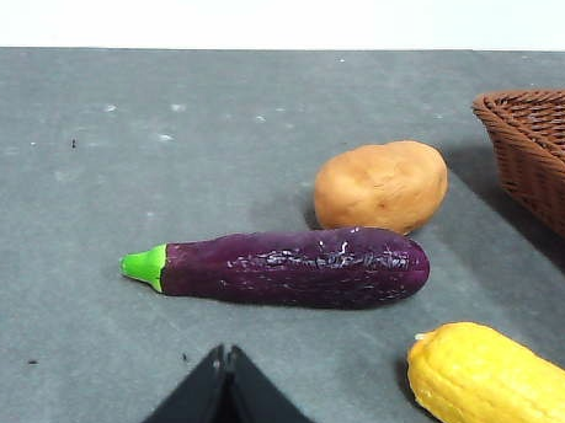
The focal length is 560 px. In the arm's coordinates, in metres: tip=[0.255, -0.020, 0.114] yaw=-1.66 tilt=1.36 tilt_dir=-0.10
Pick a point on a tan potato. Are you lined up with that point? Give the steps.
Tan potato: pixel (379, 186)
Spot straight below the gripper: below the image
Error right in the image ≈ 0.095 m
Error up in the image ≈ 0.208 m
Image right, in the arm's axes = (cos(yaw), sin(yaw)) = (cos(-1.66), sin(-1.66)) = (-0.089, -0.996)
Image up, in the arm's axes = (-sin(yaw), cos(yaw)) = (0.996, -0.089)
Move = error right · image right + error up · image up = 0.095 · (-0.089, -0.996) + 0.208 · (0.996, -0.089) = (0.199, -0.113) m
Target = tip + move = (0.255, -0.020) + (0.199, -0.113) = (0.454, -0.133) m
Distance to move = √(0.199² + (-0.113)²) = 0.229 m
Lined up (within 0.02 m)? 0.229 ≥ 0.02, so no
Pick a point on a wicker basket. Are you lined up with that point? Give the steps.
Wicker basket: pixel (556, 160)
Spot straight below the gripper: below the image
Error right in the image ≈ 0.205 m
Error up in the image ≈ 0.224 m
Image right, in the arm's axes = (cos(yaw), sin(yaw)) = (cos(-1.66), sin(-1.66)) = (-0.089, -0.996)
Image up, in the arm's axes = (-sin(yaw), cos(yaw)) = (0.996, -0.089)
Move = error right · image right + error up · image up = 0.205 · (-0.089, -0.996) + 0.224 · (0.996, -0.089) = (0.205, -0.224) m
Target = tip + move = (0.255, -0.020) + (0.205, -0.224) = (0.460, -0.244) m
Distance to move = √(0.205² + (-0.224)²) = 0.304 m
Lined up (within 0.02 m)? 0.304 ≥ 0.02, so no
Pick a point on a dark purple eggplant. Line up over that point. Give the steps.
Dark purple eggplant: pixel (298, 267)
Spot straight below the gripper: below the image
Error right in the image ≈ 0.041 m
Error up in the image ≈ 0.146 m
Image right, in the arm's axes = (cos(yaw), sin(yaw)) = (cos(-1.66), sin(-1.66)) = (-0.089, -0.996)
Image up, in the arm's axes = (-sin(yaw), cos(yaw)) = (0.996, -0.089)
Move = error right · image right + error up · image up = 0.041 · (-0.089, -0.996) + 0.146 · (0.996, -0.089) = (0.142, -0.054) m
Target = tip + move = (0.255, -0.020) + (0.142, -0.054) = (0.397, -0.074) m
Distance to move = √(0.142² + (-0.054)²) = 0.152 m
Lined up to begin with (within 0.02 m)? 0.152 ≥ 0.02, so no
